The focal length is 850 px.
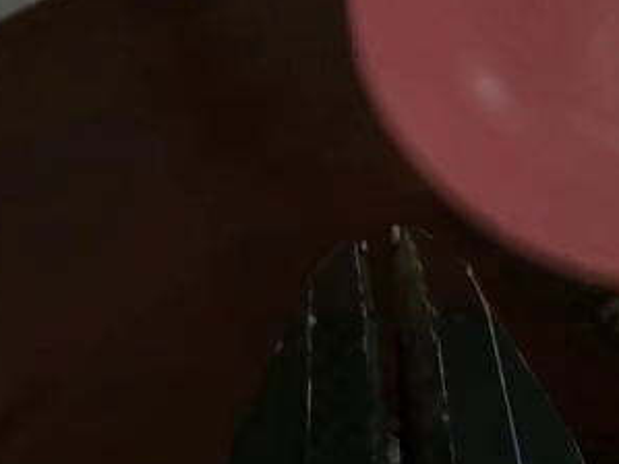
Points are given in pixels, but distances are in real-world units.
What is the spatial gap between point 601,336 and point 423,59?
4.46 inches

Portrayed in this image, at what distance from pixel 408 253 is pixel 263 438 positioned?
2.9 centimetres

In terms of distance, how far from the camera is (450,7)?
281 millimetres

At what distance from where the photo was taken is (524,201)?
24.2 cm

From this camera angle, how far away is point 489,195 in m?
0.243

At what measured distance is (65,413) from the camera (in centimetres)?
31.3

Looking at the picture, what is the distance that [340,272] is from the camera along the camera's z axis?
0.101 meters

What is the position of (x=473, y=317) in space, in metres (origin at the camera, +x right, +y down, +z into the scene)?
(0.016, 0.008, 0.086)

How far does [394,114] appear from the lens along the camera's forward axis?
25.8 cm

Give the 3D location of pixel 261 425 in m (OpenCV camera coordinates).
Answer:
(-0.004, 0.018, 0.081)

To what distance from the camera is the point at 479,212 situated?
0.786 ft

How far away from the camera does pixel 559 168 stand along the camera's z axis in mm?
251

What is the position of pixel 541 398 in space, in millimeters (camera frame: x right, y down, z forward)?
(21, 15, 79)

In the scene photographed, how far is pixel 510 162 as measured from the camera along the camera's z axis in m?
0.253
